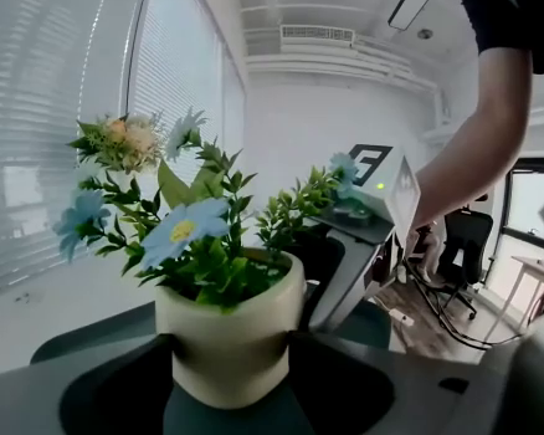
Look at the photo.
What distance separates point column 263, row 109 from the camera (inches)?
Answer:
I'd estimate 112.6 in.
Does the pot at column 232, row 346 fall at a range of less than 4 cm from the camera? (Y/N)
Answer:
N
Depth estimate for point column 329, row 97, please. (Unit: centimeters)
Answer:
Point column 329, row 97 sits about 284.8 cm away.
